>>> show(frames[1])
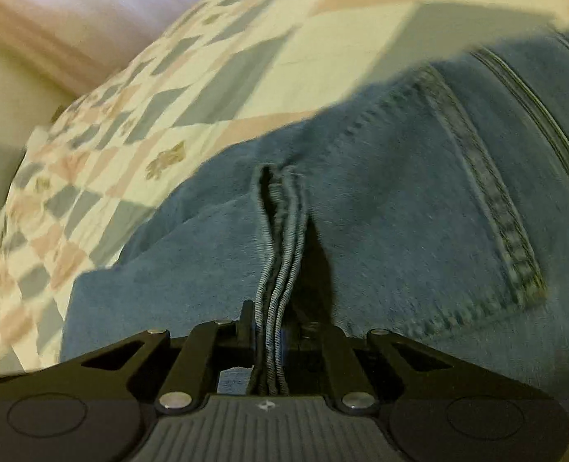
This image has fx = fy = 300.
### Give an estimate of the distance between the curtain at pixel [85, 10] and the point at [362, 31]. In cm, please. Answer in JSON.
{"estimate_cm": 200.3}

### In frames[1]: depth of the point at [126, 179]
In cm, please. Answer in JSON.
{"estimate_cm": 48.3}

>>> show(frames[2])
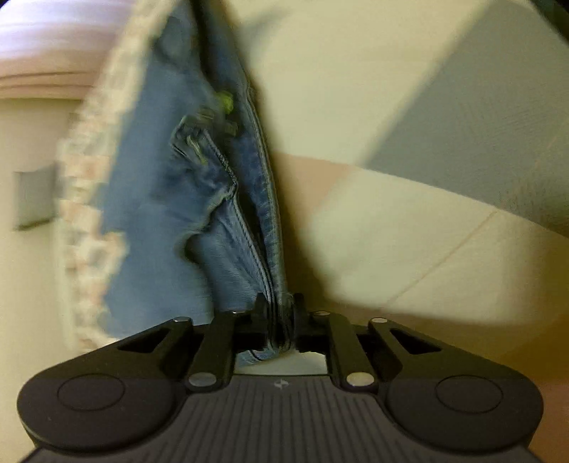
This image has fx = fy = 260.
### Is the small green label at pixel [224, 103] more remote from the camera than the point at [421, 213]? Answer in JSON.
{"estimate": true}

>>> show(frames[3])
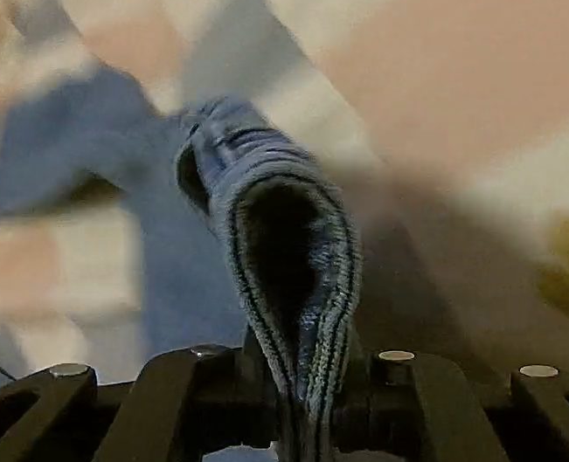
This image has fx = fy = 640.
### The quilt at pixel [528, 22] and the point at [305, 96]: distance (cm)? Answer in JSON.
{"estimate_cm": 15.9}

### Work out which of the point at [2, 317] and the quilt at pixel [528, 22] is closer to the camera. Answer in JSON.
{"estimate": "quilt at pixel [528, 22]"}

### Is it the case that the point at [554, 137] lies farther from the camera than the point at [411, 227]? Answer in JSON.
{"estimate": false}

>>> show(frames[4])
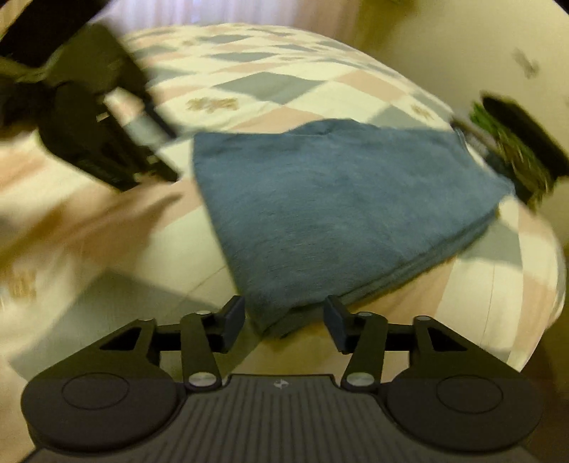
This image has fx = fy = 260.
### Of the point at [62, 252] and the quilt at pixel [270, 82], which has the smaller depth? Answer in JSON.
{"estimate": "point at [62, 252]"}

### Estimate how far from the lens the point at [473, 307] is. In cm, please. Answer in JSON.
{"estimate_cm": 22.6}

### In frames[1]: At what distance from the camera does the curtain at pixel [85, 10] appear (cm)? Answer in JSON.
{"estimate_cm": 122.8}

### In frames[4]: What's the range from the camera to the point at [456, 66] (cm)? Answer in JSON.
{"estimate_cm": 121.0}

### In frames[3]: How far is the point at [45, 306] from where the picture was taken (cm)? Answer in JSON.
{"estimate_cm": 63.4}

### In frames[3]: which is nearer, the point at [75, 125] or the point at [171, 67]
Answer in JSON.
{"estimate": "point at [171, 67]"}

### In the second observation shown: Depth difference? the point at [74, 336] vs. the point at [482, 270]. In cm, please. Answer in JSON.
{"estimate_cm": 108.5}

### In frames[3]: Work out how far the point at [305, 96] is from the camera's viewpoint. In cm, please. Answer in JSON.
{"estimate_cm": 35.8}

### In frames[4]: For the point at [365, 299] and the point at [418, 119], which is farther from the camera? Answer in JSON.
{"estimate": "point at [418, 119]"}

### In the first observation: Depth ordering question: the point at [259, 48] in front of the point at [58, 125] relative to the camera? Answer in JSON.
{"estimate": true}

